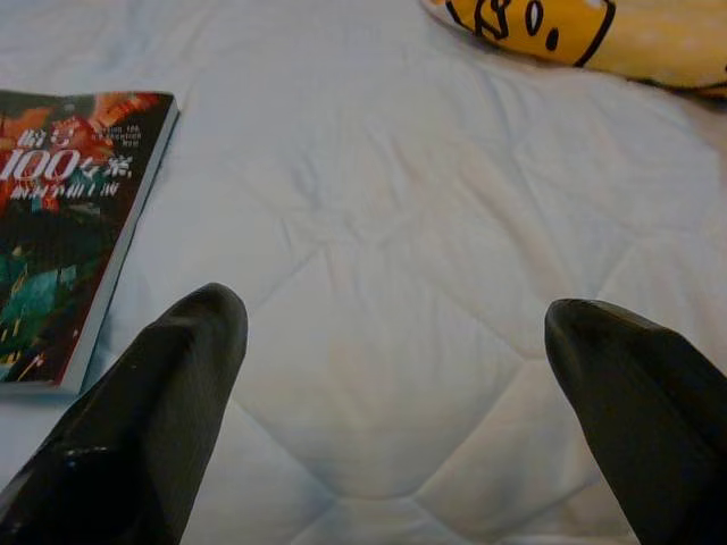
- shallower of the spot at pixel x=223, y=216 and the spot at pixel x=359, y=510: spot at pixel x=359, y=510
- the spot at pixel x=258, y=506 depth (mm): 208
- the spot at pixel x=304, y=307 camera distance (mm): 228
- distance between the spot at pixel x=499, y=337 and the spot at pixel x=304, y=307 (mm): 97
- the spot at pixel x=425, y=350 distance to camera (mm): 222
- camera depth of the spot at pixel x=353, y=380 (mm): 215
